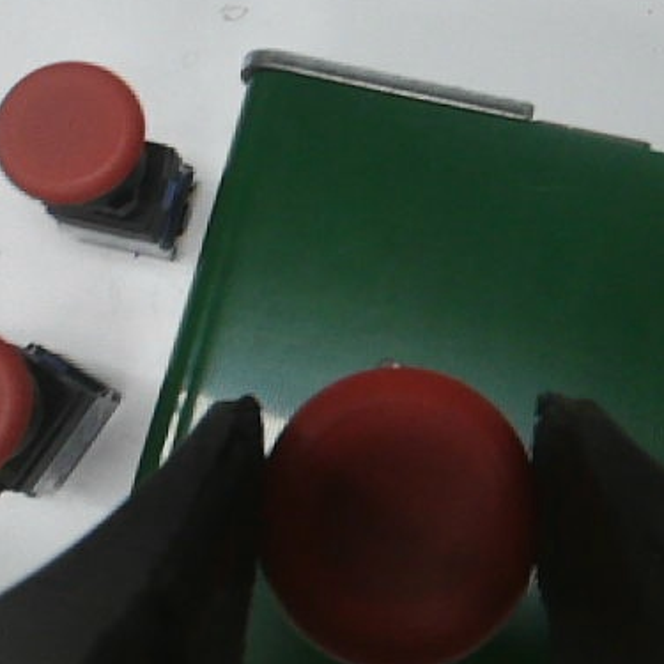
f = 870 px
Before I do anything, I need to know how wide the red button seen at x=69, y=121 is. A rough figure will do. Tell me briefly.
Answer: Around 4 cm across.
